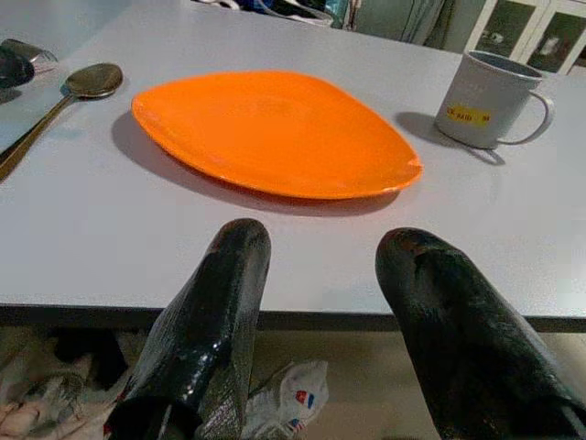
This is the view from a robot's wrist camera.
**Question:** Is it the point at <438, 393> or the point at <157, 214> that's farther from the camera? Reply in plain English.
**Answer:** Ranking the point at <438, 393> and the point at <157, 214> by depth, the farther comes out as the point at <157, 214>.

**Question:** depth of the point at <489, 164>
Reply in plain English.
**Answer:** From where the picture was taken, the point at <489, 164> is about 0.361 m away.

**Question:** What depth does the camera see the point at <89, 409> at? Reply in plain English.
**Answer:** From the viewpoint of this photo, the point at <89, 409> is 0.588 m away.

